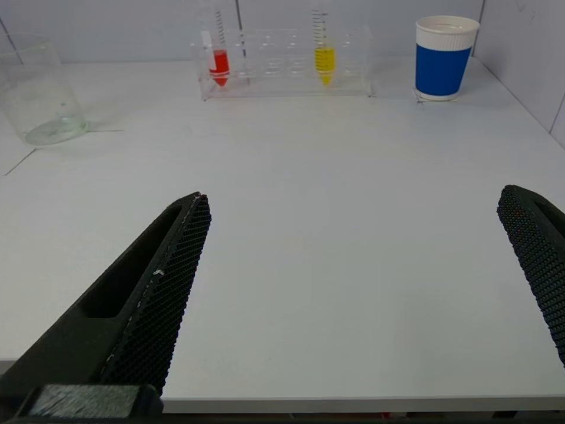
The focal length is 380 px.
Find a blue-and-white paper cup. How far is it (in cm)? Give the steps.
Pixel: (446, 33)
Opposite edges: (416, 58), (468, 59)
Apparent size = √((468 - 416)² + (59 - 58)²) = 52 px
Physical size ≈ 6.3 cm
Distance = focal length × physical size / apparent size = 380 × 6.3 / 52 = 46.0 cm
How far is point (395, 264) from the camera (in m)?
0.288
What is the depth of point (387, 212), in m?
0.335
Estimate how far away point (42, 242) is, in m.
0.315
